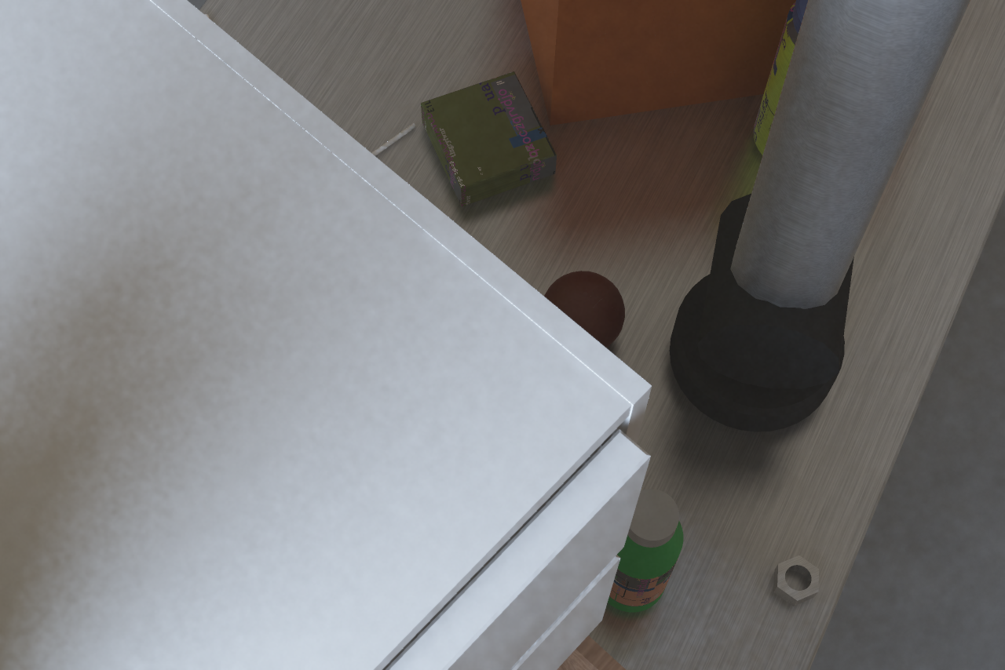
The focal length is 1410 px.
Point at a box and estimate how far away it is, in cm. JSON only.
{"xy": [488, 138], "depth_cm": 101.0}
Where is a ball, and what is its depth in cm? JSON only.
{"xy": [590, 304], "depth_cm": 92.1}
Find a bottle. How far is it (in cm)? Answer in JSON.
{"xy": [648, 553], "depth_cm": 79.7}
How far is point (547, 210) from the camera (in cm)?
101.6
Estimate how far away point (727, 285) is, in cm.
85.1
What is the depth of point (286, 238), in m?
0.417
